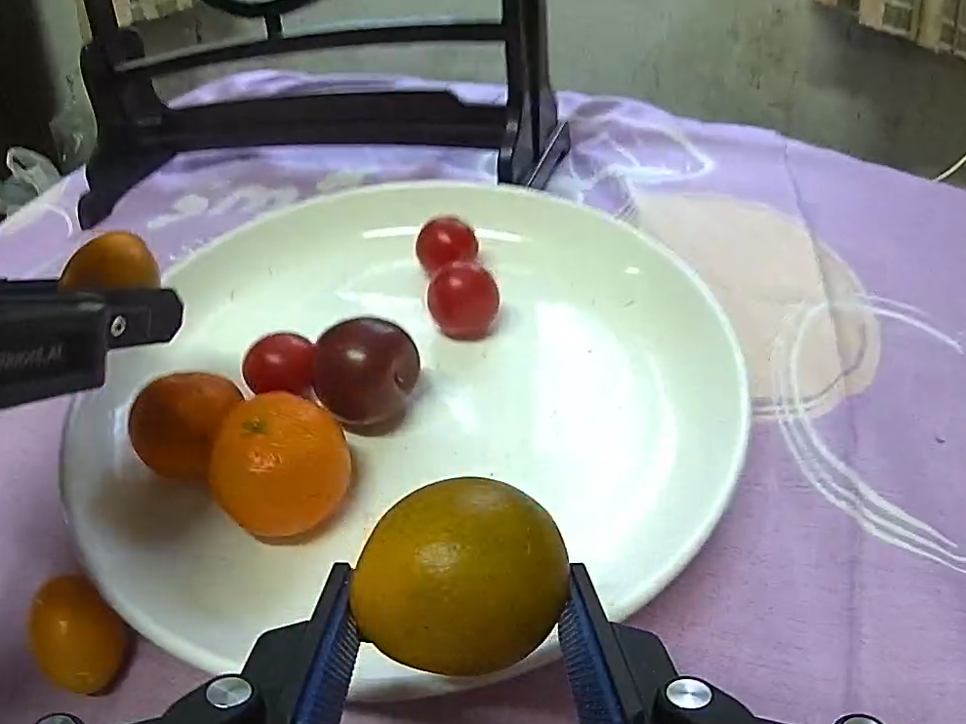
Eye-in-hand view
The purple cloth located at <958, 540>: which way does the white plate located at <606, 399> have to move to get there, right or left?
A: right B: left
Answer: A
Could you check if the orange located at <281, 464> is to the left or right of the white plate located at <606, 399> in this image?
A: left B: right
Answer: A
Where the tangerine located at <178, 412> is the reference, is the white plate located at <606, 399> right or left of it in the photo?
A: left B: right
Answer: B
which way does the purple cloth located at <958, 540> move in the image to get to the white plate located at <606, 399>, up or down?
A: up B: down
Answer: A
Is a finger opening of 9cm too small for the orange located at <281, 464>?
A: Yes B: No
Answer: B
